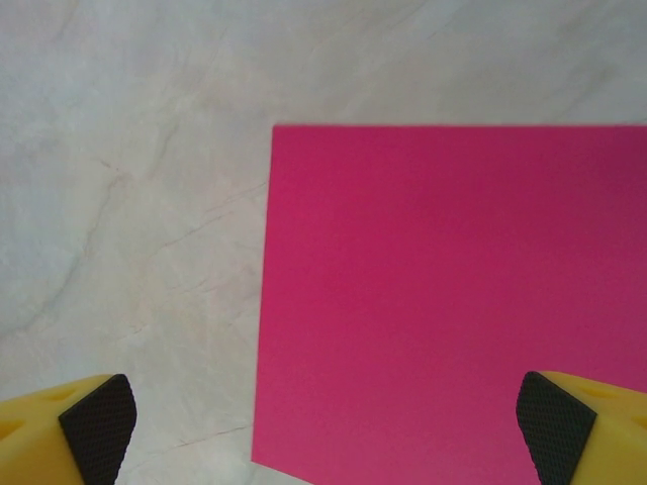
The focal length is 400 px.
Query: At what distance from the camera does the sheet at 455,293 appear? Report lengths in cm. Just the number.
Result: 17.5
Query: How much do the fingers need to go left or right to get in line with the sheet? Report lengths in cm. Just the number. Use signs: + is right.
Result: 5.8
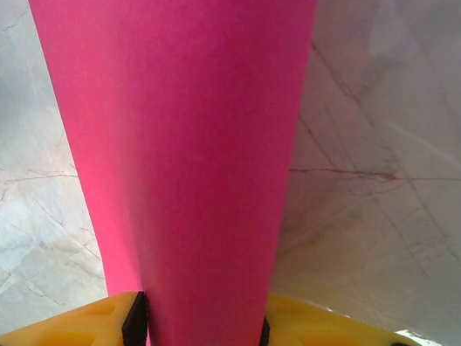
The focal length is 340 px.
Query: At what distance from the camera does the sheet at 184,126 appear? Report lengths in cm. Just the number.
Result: 6.5
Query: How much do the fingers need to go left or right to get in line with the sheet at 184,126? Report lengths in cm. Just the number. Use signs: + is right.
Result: -0.2
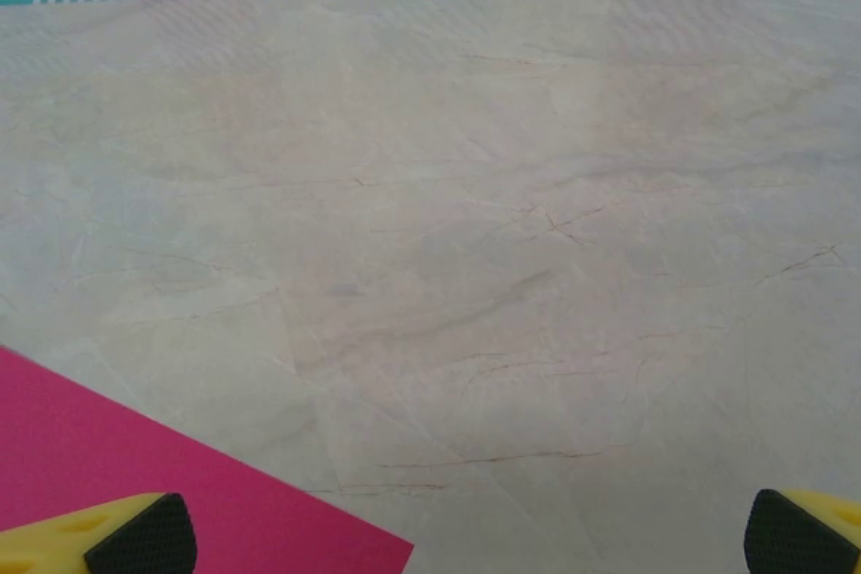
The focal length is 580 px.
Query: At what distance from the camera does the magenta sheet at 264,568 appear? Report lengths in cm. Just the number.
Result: 15.3
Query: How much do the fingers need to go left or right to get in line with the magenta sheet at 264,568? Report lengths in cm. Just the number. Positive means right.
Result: -5.4
